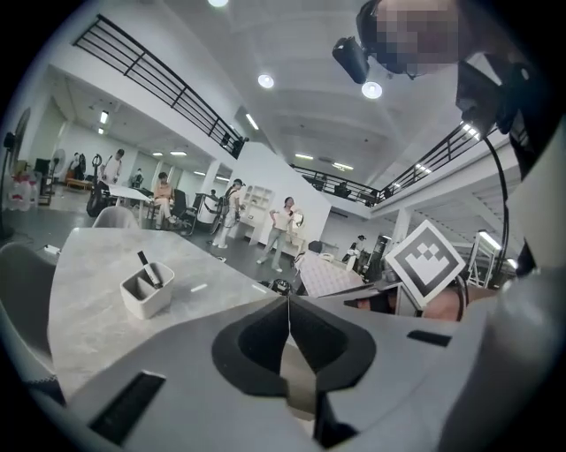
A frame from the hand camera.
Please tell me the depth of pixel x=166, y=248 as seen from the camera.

20.1 inches, roughly.

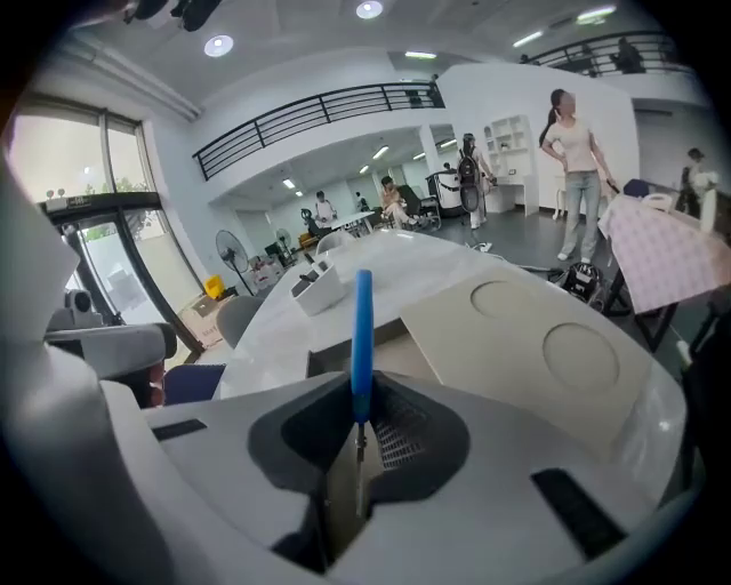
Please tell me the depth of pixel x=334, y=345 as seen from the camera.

9.0 inches, roughly.

